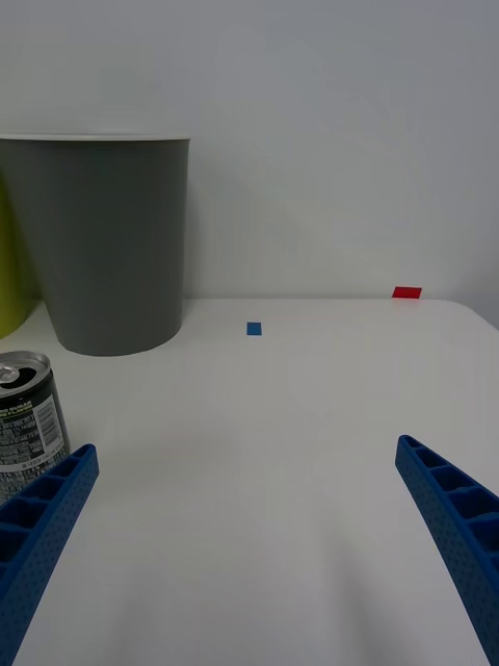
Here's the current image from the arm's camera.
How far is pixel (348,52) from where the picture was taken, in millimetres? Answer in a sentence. The camera is separated from pixel (348,52) by 481 millimeters.
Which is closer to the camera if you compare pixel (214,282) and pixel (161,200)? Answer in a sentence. Comparing pixel (214,282) and pixel (161,200), the smaller distance from the camera belongs to pixel (161,200).
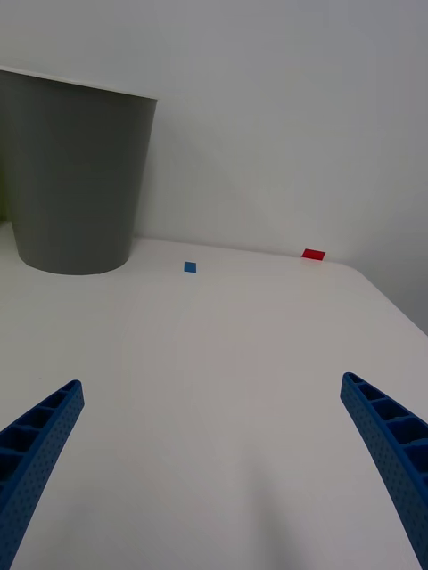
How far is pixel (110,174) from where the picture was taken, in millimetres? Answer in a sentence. The camera is separated from pixel (110,174) by 419 millimeters.
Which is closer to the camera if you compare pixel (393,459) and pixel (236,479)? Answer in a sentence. Comparing pixel (393,459) and pixel (236,479), the smaller distance from the camera belongs to pixel (393,459).
